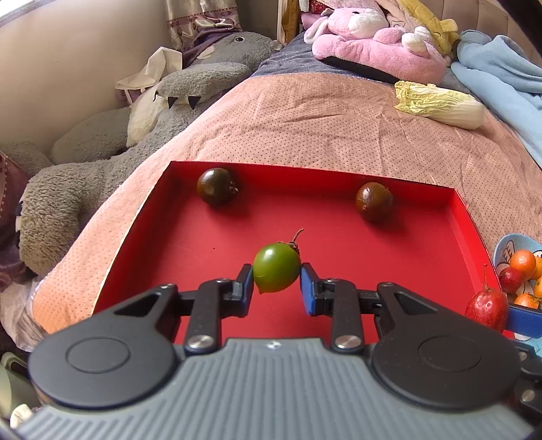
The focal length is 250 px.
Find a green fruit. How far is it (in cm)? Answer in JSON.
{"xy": [277, 263], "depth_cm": 14.0}
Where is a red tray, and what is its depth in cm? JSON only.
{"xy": [428, 248], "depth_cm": 22.6}
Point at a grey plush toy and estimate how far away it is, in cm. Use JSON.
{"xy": [63, 196], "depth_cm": 46.2}
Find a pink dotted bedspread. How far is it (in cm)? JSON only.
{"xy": [328, 121], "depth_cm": 37.8}
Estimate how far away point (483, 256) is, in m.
0.185
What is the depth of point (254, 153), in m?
0.313
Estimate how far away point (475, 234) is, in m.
0.203
